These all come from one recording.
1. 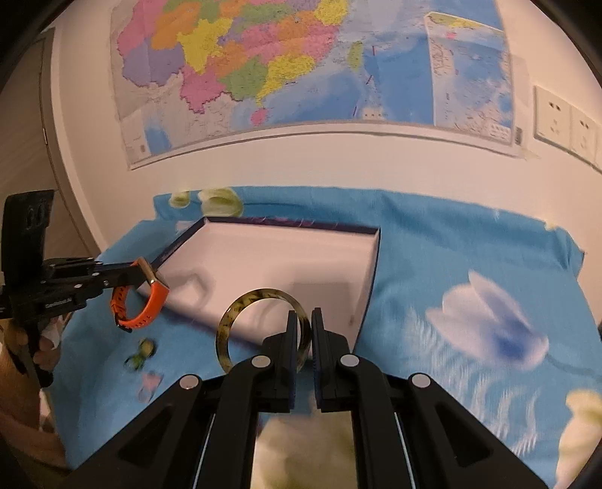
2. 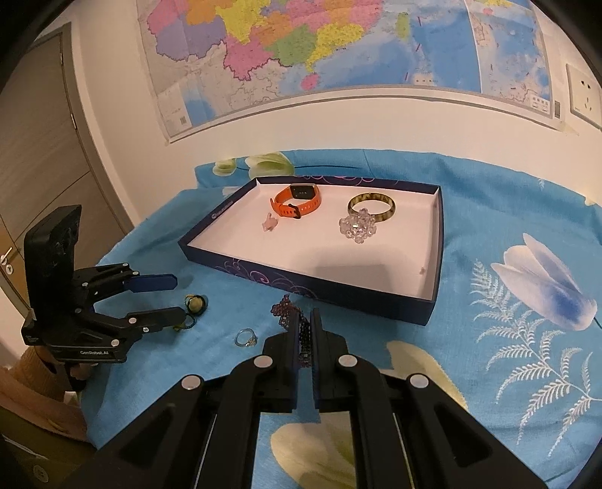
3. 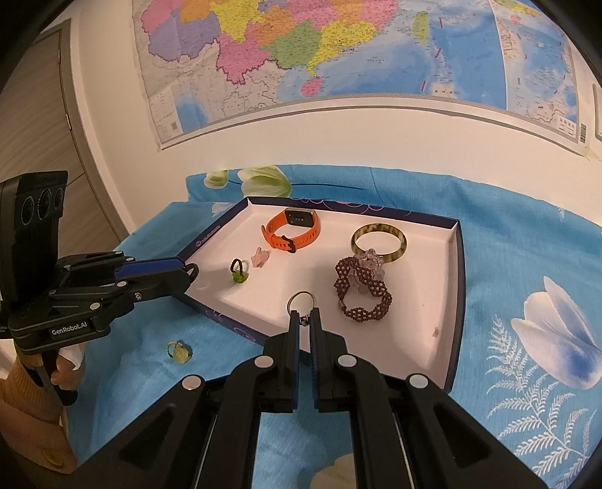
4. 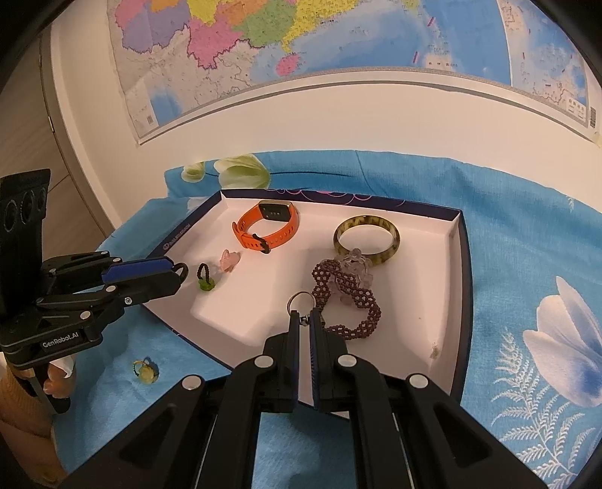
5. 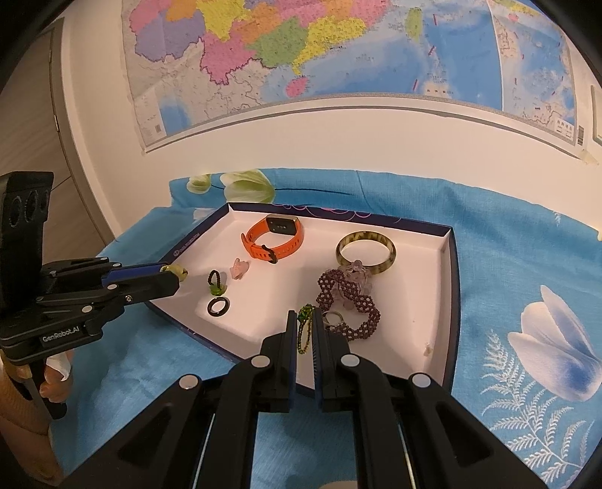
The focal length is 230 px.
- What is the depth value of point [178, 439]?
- roughly 4.1 centimetres
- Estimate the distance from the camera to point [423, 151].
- roughly 24.5 centimetres
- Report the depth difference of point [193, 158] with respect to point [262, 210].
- roughly 13.0 centimetres
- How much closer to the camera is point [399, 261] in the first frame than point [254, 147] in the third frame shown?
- 13.1 centimetres
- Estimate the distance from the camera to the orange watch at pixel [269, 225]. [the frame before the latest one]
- roughly 25.9 centimetres
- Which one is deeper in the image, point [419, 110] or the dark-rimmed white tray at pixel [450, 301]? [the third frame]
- point [419, 110]
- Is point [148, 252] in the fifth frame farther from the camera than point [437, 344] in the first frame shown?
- yes
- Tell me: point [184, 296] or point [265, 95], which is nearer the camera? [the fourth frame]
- point [184, 296]
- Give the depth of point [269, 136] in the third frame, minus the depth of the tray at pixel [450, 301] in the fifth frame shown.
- 20.9 centimetres
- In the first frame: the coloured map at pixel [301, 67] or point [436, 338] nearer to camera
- point [436, 338]
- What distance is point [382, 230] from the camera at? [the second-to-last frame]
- roughly 21.6 centimetres
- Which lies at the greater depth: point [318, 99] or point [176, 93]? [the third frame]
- point [176, 93]
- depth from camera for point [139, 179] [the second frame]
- roughly 83.1 centimetres
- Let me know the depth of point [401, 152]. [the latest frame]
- roughly 26.1 centimetres
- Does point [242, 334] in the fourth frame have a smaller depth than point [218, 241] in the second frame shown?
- yes
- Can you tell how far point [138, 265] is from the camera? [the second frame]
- roughly 31.8 centimetres
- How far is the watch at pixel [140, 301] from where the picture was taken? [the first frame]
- roughly 25.9 centimetres
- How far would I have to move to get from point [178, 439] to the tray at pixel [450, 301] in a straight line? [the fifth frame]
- roughly 18.9 centimetres
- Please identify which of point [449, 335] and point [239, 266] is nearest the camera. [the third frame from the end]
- point [449, 335]
